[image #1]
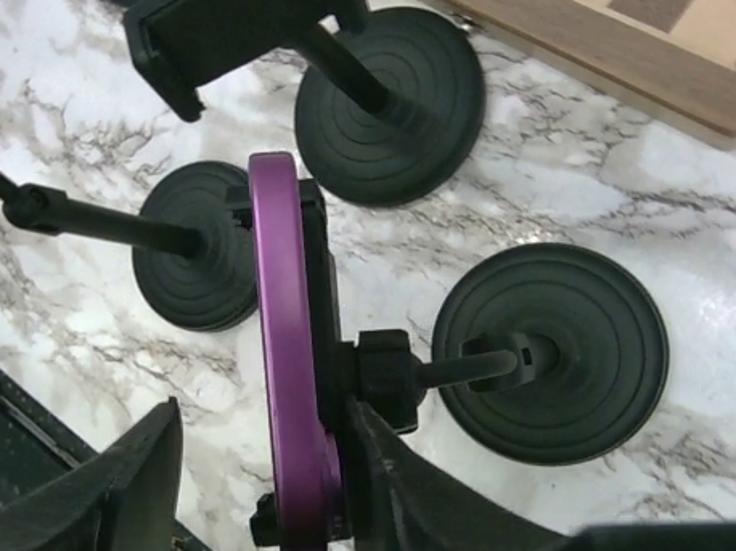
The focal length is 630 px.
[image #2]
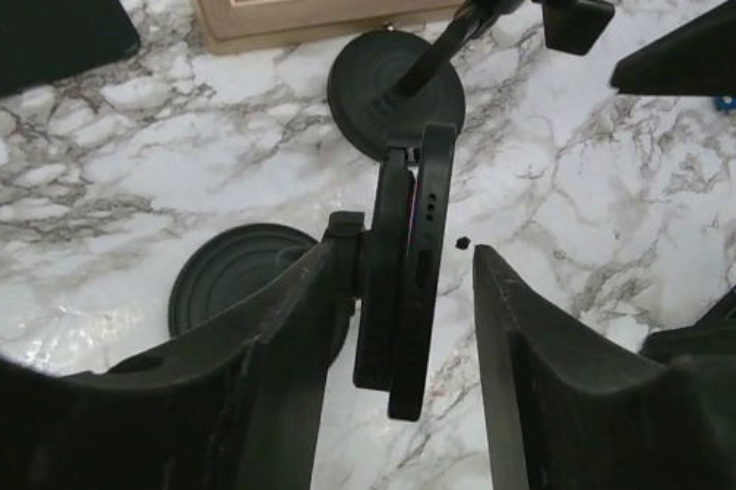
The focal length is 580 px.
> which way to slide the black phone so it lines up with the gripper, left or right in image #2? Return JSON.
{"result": "right"}
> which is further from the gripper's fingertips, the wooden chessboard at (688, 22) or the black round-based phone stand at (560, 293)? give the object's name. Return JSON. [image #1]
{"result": "wooden chessboard"}
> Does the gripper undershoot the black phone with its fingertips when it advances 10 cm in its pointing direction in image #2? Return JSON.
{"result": true}
